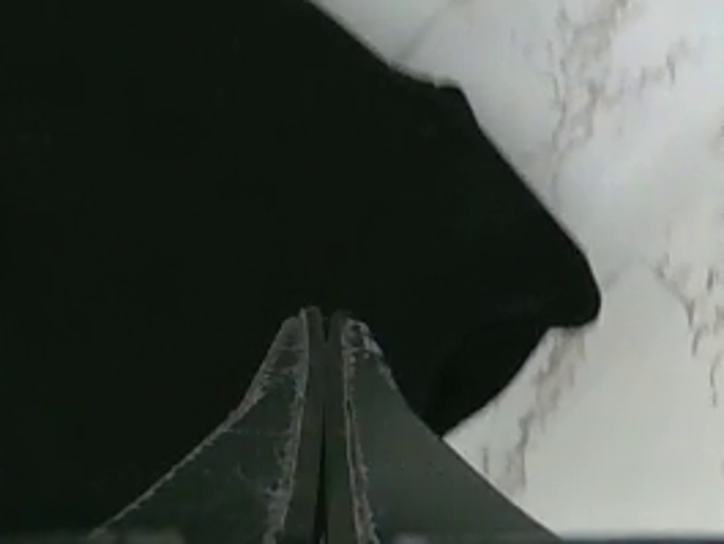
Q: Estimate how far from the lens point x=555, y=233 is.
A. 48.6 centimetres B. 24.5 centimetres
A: B
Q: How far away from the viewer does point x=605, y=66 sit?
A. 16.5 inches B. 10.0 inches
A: B
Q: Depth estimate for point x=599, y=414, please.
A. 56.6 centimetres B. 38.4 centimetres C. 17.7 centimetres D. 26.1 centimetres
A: D
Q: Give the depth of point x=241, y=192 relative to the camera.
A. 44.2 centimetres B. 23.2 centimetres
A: B
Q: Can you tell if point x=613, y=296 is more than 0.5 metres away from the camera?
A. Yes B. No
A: B
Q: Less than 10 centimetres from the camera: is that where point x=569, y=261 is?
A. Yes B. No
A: B
